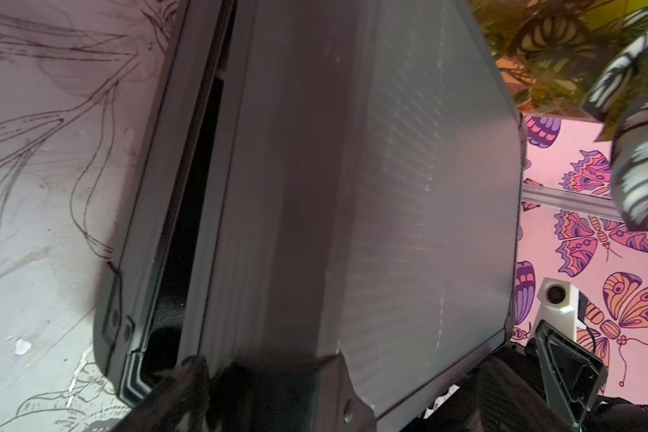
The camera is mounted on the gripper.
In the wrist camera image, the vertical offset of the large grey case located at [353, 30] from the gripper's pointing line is 0.08 m up.
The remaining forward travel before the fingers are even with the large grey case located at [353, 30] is 0.05 m.
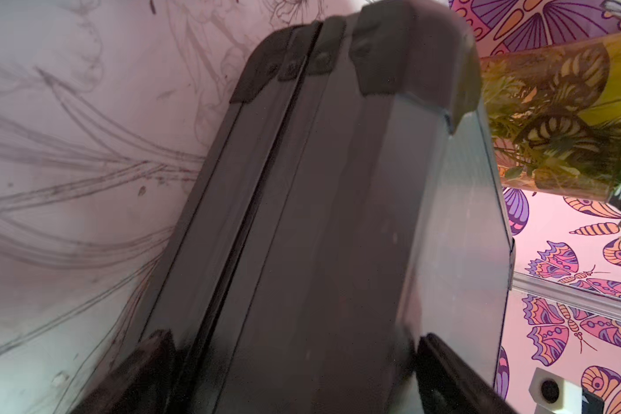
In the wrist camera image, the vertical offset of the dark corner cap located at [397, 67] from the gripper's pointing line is 0.07 m up.
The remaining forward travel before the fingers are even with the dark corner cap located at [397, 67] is 0.04 m.
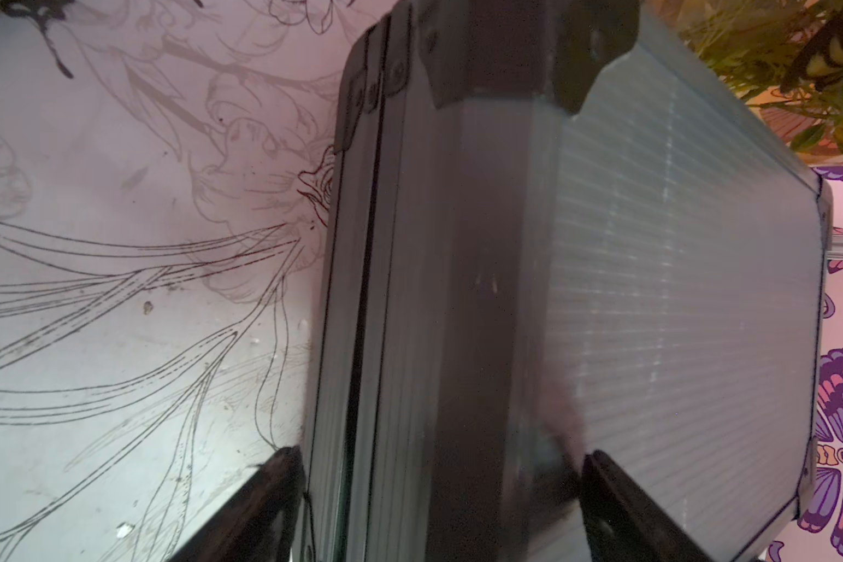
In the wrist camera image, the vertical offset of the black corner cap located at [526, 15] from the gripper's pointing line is 0.10 m up.
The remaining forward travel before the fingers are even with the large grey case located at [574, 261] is 0.02 m.
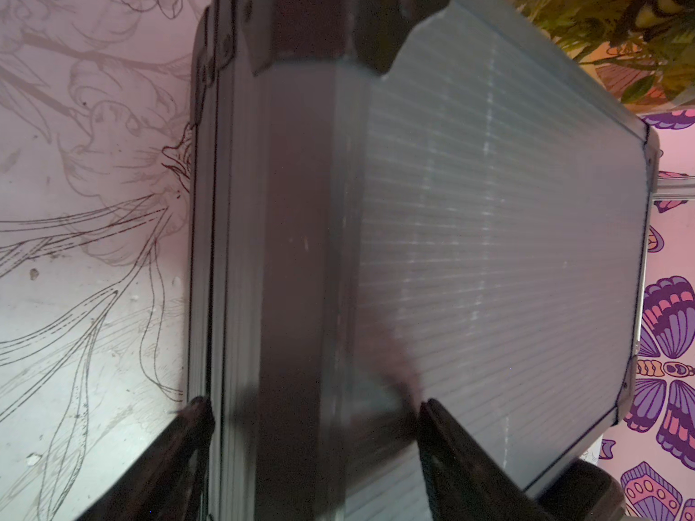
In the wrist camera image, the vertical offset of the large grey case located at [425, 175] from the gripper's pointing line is 0.06 m up.
